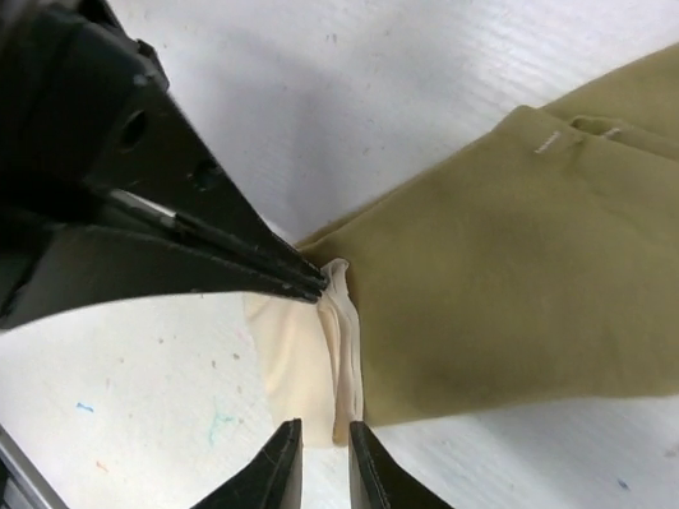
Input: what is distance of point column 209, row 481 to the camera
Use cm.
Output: Its depth is about 28.3 cm.
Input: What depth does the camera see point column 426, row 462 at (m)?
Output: 0.206 m, roughly.
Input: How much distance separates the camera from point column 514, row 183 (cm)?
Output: 16.0 cm from the camera.
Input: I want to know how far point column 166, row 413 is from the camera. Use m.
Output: The camera is 0.289 m from point column 166, row 413.
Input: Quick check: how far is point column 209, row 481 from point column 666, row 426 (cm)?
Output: approx 23.2 cm
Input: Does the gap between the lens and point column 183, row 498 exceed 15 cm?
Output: yes
